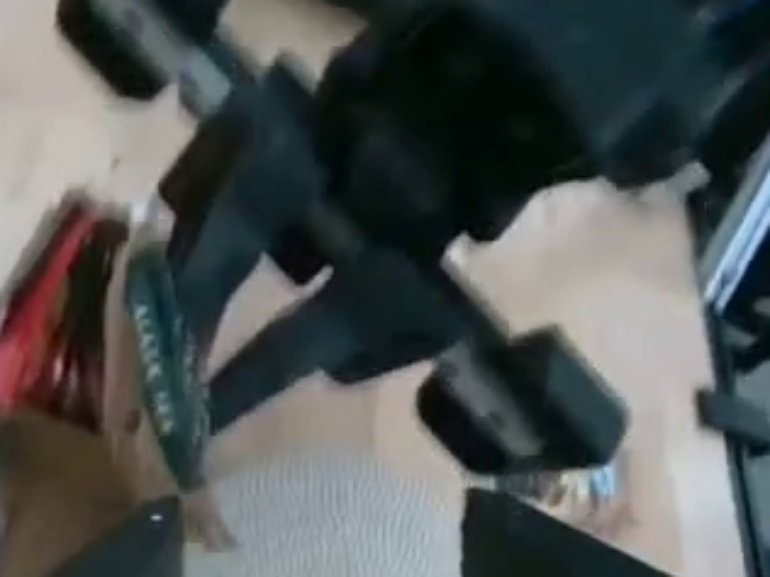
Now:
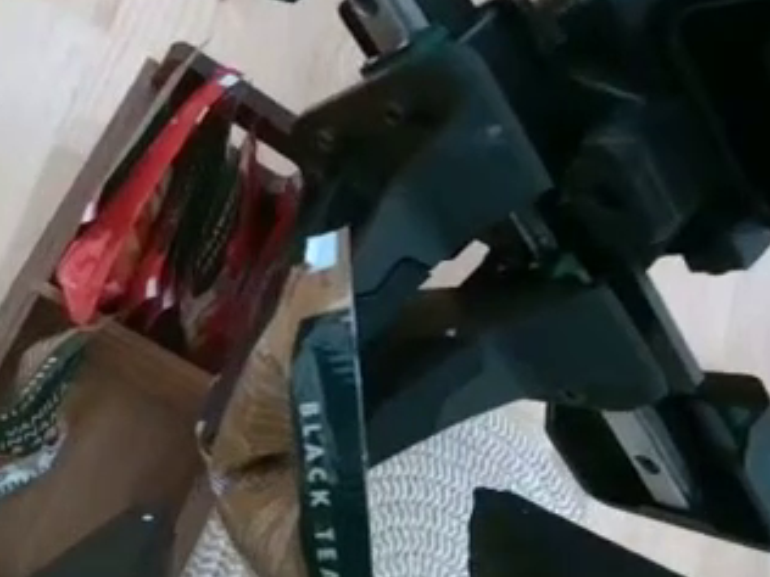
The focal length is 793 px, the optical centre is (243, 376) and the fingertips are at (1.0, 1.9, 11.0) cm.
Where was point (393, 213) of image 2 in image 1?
[219, 219]
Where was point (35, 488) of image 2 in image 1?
out of view
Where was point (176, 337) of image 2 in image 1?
[88, 420]
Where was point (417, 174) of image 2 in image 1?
[233, 186]
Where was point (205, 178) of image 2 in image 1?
[96, 284]
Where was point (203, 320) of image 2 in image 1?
[107, 400]
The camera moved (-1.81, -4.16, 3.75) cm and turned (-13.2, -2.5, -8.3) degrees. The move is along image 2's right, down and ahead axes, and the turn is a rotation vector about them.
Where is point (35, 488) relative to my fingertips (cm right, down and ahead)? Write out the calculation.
Same point in image 1: out of view, so can't triangulate
Estimated depth ≈ 24.7 cm
Right of the camera = (x - centre x) × depth / focal length = (35 - 243) × 24.7 / 793 = -6.5 cm
Down from the camera = (y - centre y) × depth / focal length = (488 - 376) × 24.7 / 793 = 3.5 cm
Offset = (right, down, depth) - fingertips = (-6.5, 3.5, 24.7) - (1.0, 1.9, 11.0) = (-7.5, 1.6, 13.7) cm
Would closing now pinch that exact spot? no
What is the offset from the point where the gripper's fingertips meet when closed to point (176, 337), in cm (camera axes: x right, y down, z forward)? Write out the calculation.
Same point in image 1: (88, 420)
Lens distortion: small
Corrected for the turn = (88, 420) rotated by (13.2, 2.5, 8.3) degrees = (130, 216)
Shift in y = 216 - 337 = -121 px
Pixels from centre = 216 - 376 = -160 px
Depth = (focal length × move down - pixels from centre × move ahead) / shift = (793 × (-4.16) - (-160) × 3.75) / (-121) = (-3298.88 - (-600)) / (-121) = -2698.88 / (-121) = 22.3 cm
Right of the camera = (x - centre x) × depth / focal length = (176 - 243) × 22.3 / 793 = -1.9 cm
Down from the camera = (y - centre y) × depth / focal length = (337 - 376) × 22.3 / 793 = -1.1 cm
Offset = (right, down, depth) - fingertips = (-1.9, -1.1, 22.3) - (1.0, 1.9, 11.0) = (-2.9, -3.0, 11.3) cm
Would closing now pinch that exact spot? no
